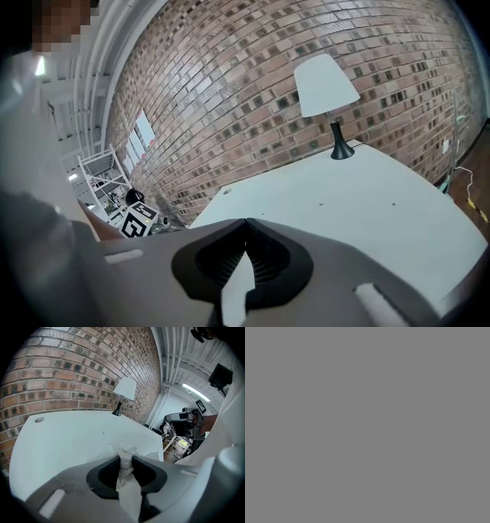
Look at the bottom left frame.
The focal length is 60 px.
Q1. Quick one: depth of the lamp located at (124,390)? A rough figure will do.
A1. From the viewpoint of this photo, the lamp located at (124,390) is 426 millimetres away.

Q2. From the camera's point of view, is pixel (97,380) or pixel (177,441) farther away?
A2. Of the two, pixel (177,441) and pixel (97,380), the farther is pixel (177,441).

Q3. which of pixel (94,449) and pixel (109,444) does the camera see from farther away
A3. Of pixel (94,449) and pixel (109,444), the one sitting further away is pixel (109,444).

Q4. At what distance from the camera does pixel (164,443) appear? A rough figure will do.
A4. The depth of pixel (164,443) is 2271 millimetres.

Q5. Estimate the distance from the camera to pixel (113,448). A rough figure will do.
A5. The depth at pixel (113,448) is 190 millimetres.

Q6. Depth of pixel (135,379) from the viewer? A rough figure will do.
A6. From where the picture was taken, pixel (135,379) is about 694 millimetres away.

